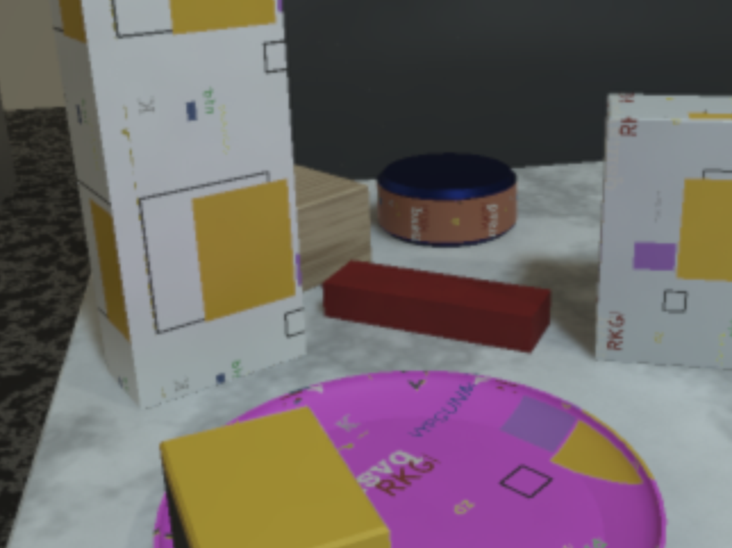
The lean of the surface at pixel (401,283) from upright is 89 deg.
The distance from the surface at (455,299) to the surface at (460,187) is 0.115 metres.
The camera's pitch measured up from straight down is 67 deg.
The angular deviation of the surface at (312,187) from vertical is 90 deg.
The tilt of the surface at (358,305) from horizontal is 90 deg.
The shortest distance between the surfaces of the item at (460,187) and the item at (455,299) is 0.068 metres.
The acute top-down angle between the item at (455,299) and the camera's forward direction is 63 deg.
